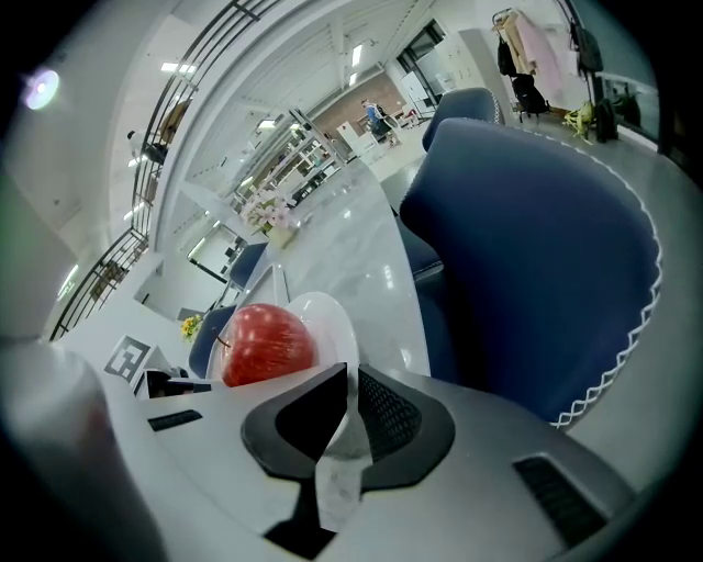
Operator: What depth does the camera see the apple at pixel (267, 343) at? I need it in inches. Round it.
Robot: 4in.
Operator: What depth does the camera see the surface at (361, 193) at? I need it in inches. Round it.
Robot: 15in.
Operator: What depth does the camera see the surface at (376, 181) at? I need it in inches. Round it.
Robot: 15in.
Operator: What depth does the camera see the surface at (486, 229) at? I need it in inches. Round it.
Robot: 6in.
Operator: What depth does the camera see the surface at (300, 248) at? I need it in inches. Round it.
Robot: 17in.
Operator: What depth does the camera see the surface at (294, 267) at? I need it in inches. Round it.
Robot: 15in.
